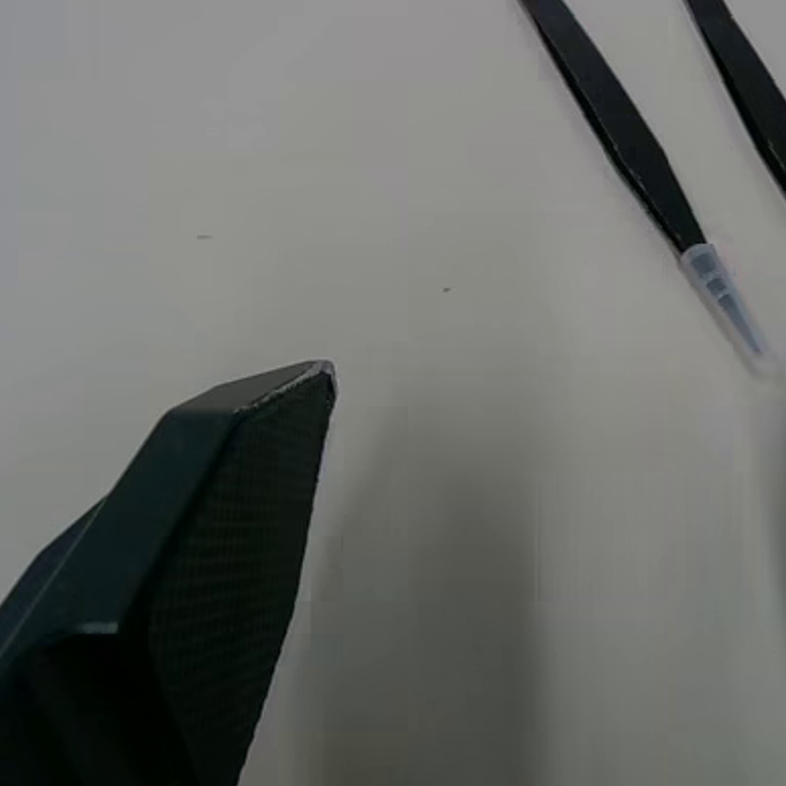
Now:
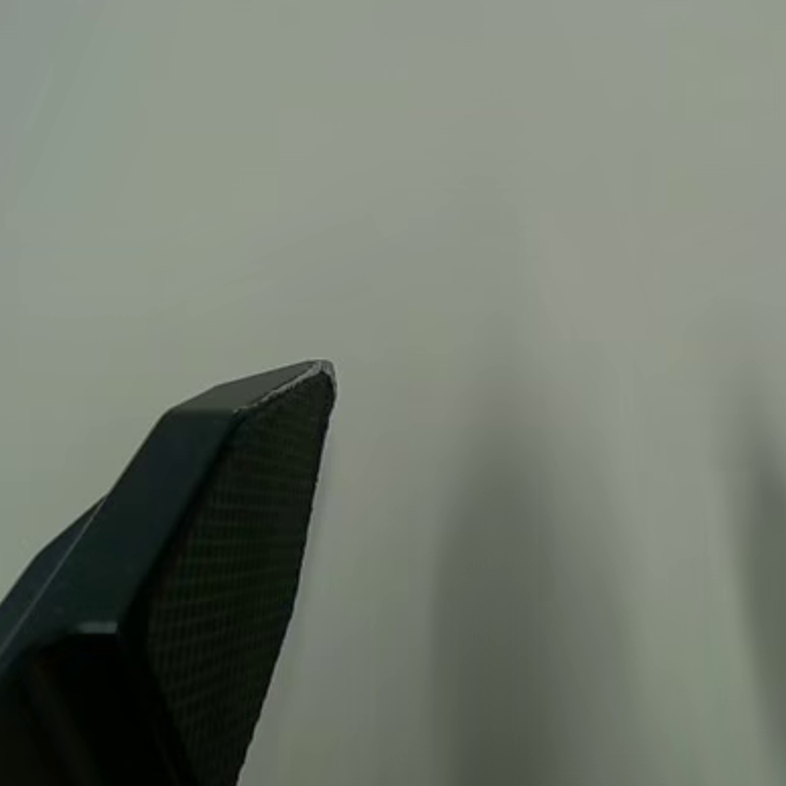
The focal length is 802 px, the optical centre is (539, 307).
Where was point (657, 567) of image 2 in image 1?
out of view
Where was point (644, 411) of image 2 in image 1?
out of view
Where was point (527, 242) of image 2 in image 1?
out of view
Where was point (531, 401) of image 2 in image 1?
out of view
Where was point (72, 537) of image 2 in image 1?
on the gripper
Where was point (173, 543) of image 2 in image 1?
on the gripper
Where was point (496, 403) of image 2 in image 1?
out of view
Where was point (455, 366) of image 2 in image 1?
out of view
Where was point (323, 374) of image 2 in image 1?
on the gripper
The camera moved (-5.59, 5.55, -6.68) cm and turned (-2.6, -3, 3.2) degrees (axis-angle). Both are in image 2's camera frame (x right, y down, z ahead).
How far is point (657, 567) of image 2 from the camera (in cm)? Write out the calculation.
In image 1: out of view, so can't triangulate
Estimated depth ≈ 12.1 cm
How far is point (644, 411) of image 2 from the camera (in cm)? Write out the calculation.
In image 1: out of view, so can't triangulate
Estimated depth ≈ 13.7 cm
